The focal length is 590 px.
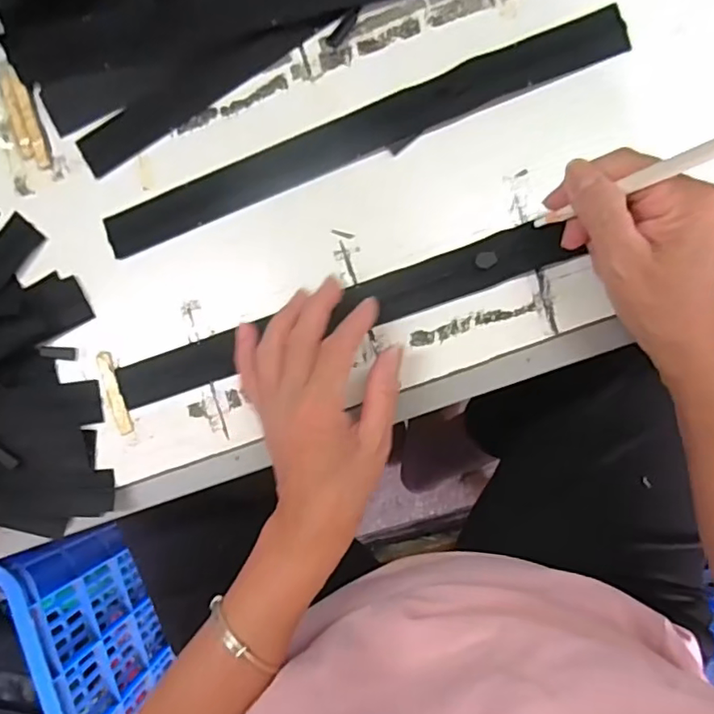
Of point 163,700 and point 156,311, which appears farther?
point 156,311

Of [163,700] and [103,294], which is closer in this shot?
[163,700]

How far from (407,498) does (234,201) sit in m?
0.792

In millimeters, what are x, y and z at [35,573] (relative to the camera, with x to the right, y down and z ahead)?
(-354, 238, 601)

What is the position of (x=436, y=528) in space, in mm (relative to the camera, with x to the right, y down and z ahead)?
(98, 213, 705)

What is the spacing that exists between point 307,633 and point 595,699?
0.200m

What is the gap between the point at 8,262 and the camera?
1.346 ft

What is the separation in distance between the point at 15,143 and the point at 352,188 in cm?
23.7

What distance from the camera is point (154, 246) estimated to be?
0.411m

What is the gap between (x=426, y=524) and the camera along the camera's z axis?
716mm

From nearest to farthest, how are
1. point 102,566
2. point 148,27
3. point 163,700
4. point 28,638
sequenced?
point 163,700 → point 148,27 → point 28,638 → point 102,566

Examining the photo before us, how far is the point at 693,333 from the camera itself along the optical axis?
13.19 inches

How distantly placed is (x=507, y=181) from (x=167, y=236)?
22.9 cm

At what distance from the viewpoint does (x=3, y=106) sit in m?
0.421

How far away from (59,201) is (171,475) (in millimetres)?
207

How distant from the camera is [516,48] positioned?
15.94 inches

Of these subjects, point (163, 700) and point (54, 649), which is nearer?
point (163, 700)

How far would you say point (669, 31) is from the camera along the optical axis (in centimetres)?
39.9

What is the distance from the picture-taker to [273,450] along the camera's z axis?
1.173 ft

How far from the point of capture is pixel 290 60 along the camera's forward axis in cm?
41.2

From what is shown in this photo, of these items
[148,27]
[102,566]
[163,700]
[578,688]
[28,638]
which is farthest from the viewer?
[102,566]

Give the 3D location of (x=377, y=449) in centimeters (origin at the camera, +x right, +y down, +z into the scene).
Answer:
(1.2, 5.6, 34.2)
